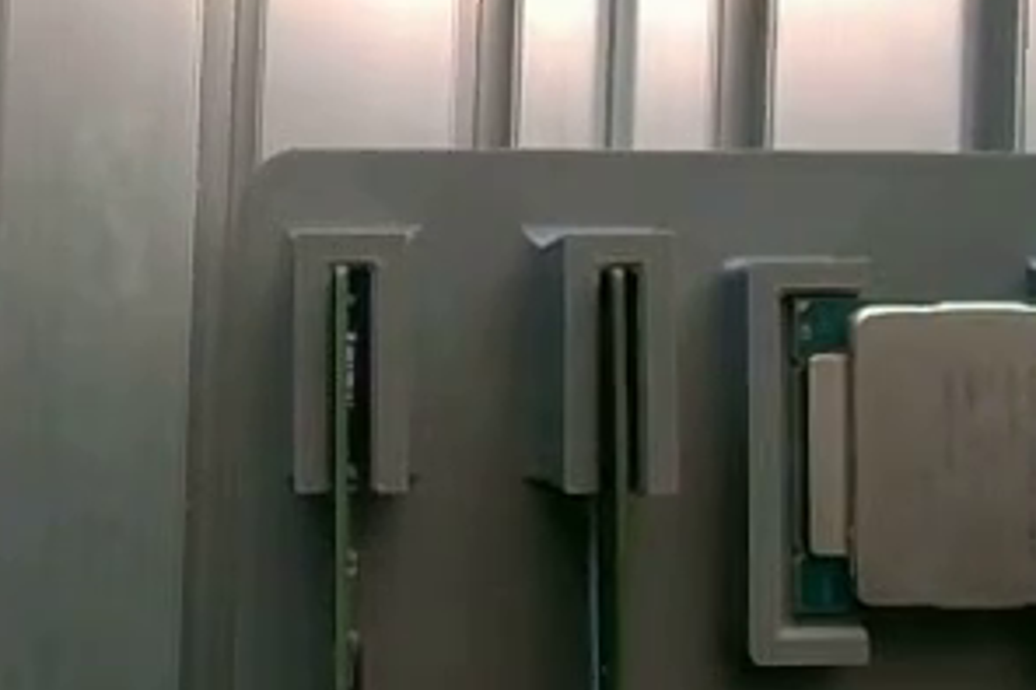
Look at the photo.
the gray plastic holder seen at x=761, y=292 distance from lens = 198 mm.
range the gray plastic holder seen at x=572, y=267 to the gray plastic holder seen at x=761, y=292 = 32 mm.
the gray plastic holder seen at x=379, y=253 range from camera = 185 mm.
